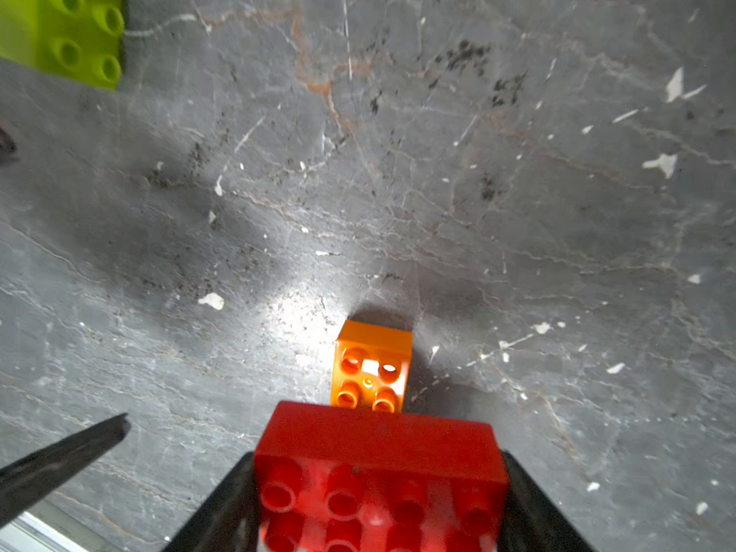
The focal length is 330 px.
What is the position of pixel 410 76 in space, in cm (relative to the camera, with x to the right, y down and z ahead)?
(1.6, -7.1, 12.5)

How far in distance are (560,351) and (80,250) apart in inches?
9.17

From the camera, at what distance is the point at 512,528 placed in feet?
0.251

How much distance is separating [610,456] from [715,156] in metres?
0.127

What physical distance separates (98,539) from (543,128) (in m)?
0.343

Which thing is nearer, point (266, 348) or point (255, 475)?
point (255, 475)

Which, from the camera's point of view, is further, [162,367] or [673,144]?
[162,367]

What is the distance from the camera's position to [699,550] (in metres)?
0.157

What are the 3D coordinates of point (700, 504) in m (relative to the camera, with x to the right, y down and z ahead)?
(0.161, 0.103, 0.151)

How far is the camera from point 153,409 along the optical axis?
0.620 ft

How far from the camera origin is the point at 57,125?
15.4cm

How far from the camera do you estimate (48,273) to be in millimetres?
176

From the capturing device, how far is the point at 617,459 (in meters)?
0.152

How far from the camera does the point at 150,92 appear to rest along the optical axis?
0.471 ft

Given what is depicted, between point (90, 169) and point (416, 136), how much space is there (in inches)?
5.84

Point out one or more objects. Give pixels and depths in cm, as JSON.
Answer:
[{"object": "red brick", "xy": [379, 437], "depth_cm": 8.8}]

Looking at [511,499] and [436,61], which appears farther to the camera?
[436,61]

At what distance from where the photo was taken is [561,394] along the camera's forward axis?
0.148 metres
